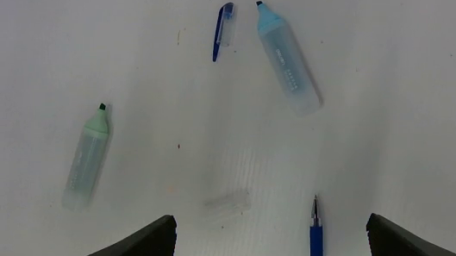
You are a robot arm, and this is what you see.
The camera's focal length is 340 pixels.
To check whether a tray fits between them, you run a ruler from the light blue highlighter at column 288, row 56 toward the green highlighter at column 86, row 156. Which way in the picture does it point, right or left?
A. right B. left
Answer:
B. left
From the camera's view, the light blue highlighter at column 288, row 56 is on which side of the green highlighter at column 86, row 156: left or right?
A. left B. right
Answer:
B. right
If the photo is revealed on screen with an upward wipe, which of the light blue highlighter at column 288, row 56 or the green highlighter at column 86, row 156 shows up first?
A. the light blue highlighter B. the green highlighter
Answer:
B. the green highlighter
